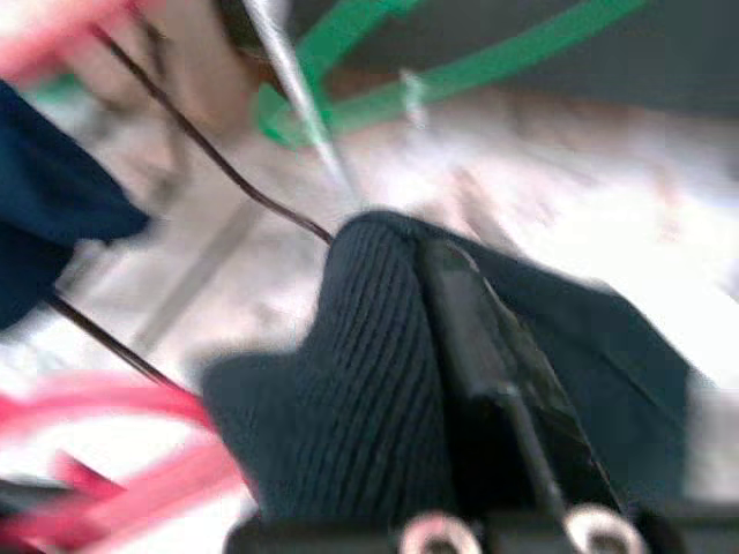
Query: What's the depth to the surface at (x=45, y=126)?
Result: 377 millimeters
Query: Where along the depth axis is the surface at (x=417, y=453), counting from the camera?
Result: 70 millimeters
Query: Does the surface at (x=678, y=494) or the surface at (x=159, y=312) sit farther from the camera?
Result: the surface at (x=159, y=312)
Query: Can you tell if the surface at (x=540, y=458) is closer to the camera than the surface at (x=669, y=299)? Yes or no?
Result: yes
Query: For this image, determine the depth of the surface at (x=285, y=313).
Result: 1023 millimeters
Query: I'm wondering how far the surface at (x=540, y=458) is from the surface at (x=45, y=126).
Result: 449 millimeters
